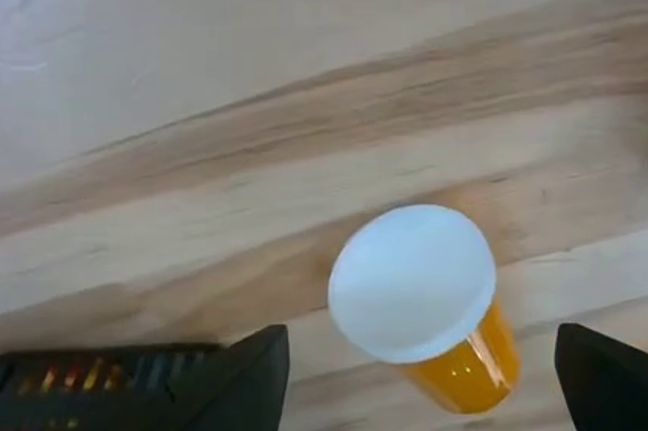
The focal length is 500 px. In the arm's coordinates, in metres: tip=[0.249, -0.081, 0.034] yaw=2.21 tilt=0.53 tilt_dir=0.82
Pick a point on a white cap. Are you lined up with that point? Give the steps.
White cap: pixel (410, 284)
Spot straight below the gripper: (408, 246)
Gap right in the image ≈ 0.000 m
Gap up in the image ≈ -0.005 m
Image right, in the arm's axes = (cos(yaw), sin(yaw)) = (cos(2.21), sin(2.21)) = (-0.597, 0.803)
Image up, in the arm's axes = (-sin(yaw), cos(yaw)) = (-0.803, -0.597)
Move = gap right · image right + gap up · image up = 0.000 · (-0.597, 0.803) + (-0.005) · (-0.803, -0.597) = (0.004, 0.003) m
New position = tip + move = (0.249, -0.081) + (0.004, 0.003) = (0.253, -0.078) m
Length of the move = √(0.004² + 0.003²) = 0.005 m
Lined up (within 0.02 m)? 0.005 < 0.02, so yes
